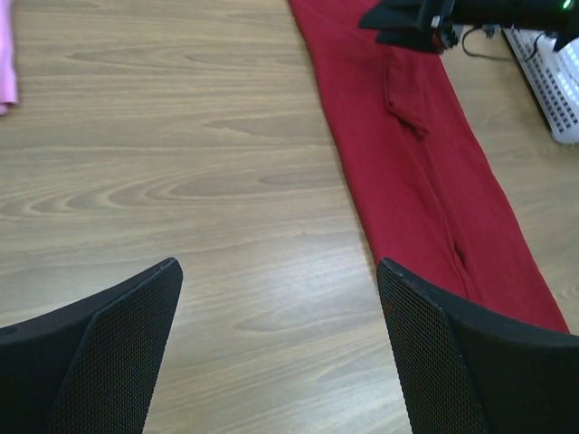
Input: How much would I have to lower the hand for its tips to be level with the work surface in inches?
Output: 8.2 inches
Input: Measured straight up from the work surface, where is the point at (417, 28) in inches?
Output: 5.0 inches
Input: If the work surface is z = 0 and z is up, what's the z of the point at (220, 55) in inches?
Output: 0.0 inches
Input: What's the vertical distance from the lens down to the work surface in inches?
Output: 13.8 inches
